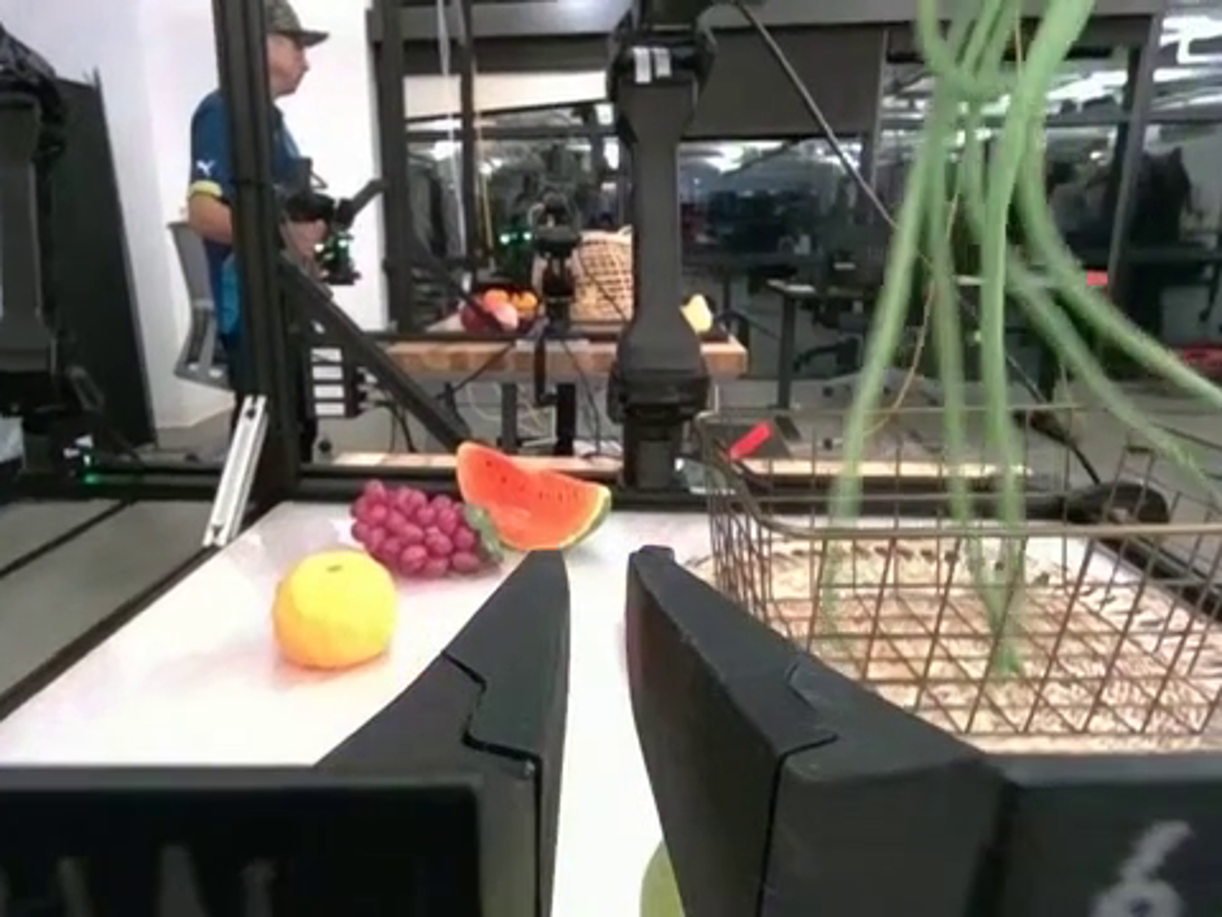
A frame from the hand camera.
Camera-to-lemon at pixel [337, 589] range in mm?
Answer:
roughly 482 mm
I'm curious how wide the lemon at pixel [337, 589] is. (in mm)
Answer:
roughly 71 mm
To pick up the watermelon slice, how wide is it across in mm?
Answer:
roughly 64 mm
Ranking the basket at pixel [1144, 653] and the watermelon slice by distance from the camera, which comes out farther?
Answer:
the watermelon slice
